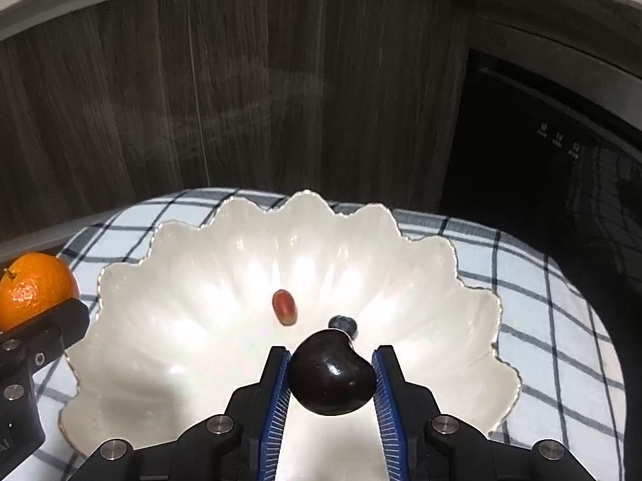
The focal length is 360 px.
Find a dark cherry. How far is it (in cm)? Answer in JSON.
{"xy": [330, 380], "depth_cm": 10.5}
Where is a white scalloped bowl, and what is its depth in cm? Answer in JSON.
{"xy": [186, 327], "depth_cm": 27.0}
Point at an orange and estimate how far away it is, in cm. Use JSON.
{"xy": [37, 281], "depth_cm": 11.6}
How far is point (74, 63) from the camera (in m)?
0.323
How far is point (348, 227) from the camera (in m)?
0.301
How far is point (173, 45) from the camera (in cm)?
36.6
